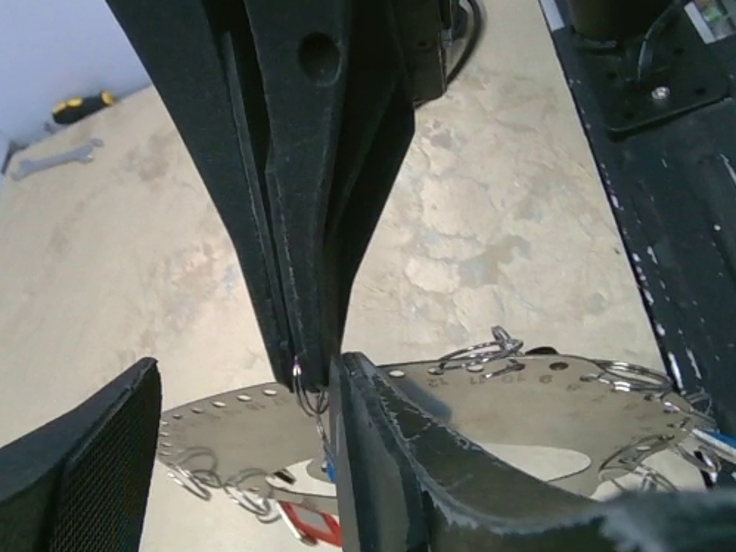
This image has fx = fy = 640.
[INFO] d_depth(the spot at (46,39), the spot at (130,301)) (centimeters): 20.6
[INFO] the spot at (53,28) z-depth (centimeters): 75.2
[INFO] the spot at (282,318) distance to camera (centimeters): 14.4
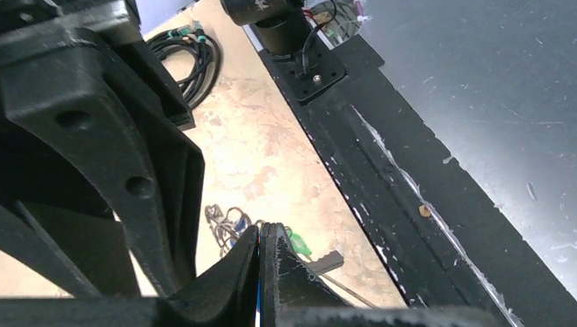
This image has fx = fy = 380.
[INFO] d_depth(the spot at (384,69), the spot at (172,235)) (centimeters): 30.0
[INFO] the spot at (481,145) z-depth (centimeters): 36.1
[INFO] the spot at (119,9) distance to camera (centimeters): 9.1
